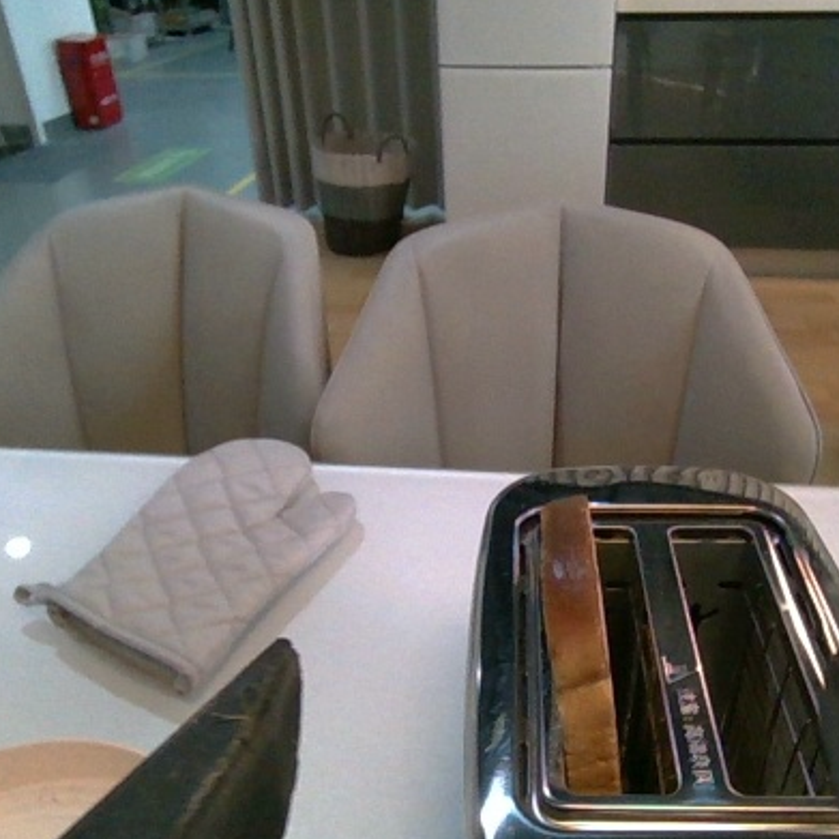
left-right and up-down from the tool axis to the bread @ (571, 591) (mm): 24 right, 135 down
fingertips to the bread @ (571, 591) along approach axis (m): 0.194
